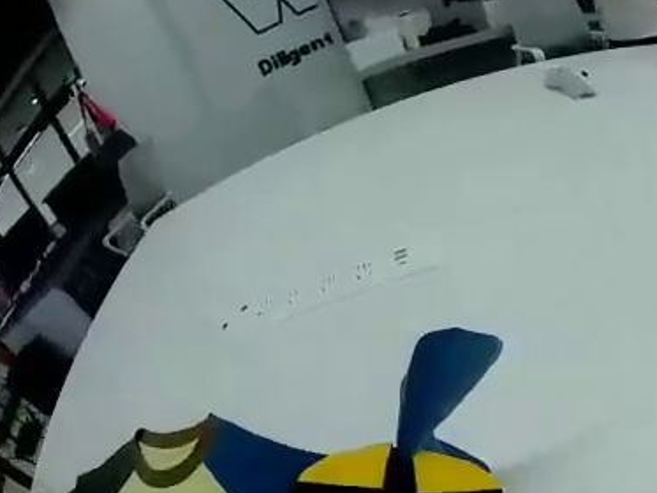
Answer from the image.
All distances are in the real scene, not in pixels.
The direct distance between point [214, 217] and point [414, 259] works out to 534 mm.
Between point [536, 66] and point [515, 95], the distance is 237 mm.
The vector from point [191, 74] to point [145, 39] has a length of 432 mm.
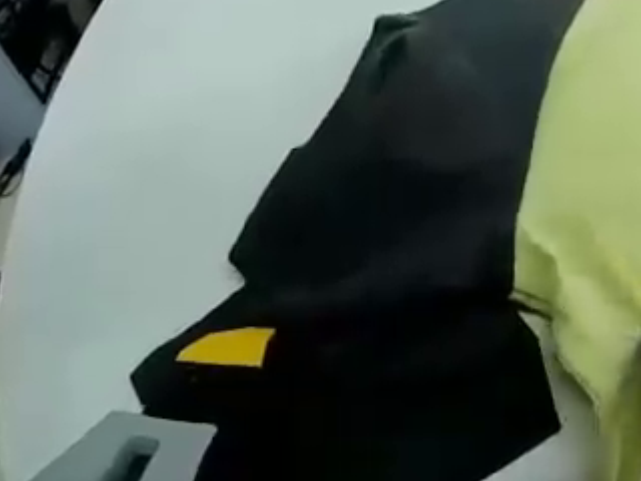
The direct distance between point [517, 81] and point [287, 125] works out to 101 mm.
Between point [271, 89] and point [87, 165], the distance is 119 mm.
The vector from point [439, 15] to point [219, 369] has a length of 186 mm.
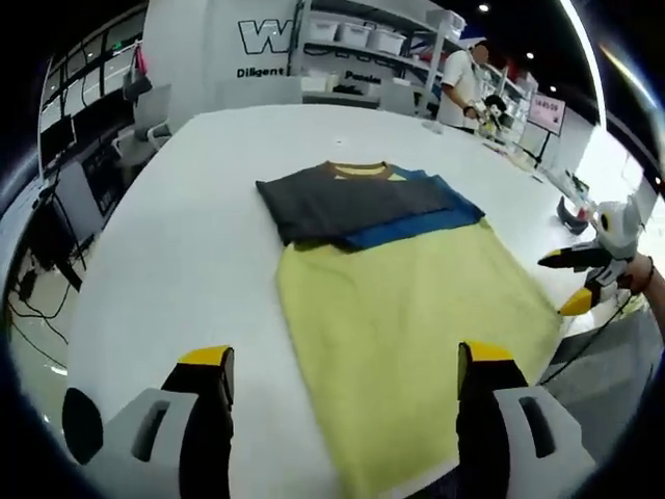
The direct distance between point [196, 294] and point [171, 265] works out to 56 mm.
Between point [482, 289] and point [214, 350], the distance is 275 mm.
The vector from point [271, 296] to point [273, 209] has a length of 120 mm.
